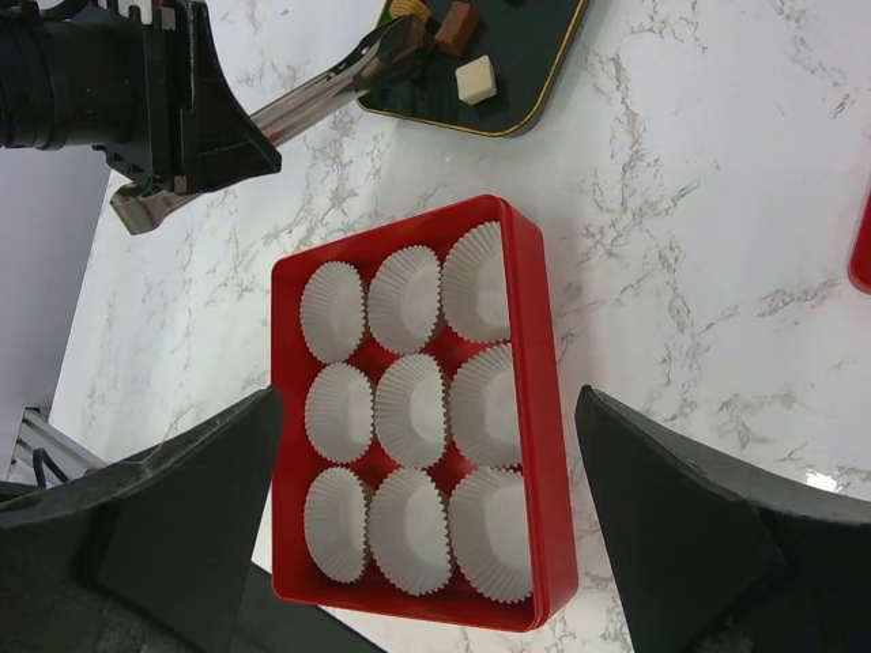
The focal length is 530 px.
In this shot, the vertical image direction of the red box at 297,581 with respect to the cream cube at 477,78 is down.
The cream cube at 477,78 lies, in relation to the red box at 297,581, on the right side of it in the image.
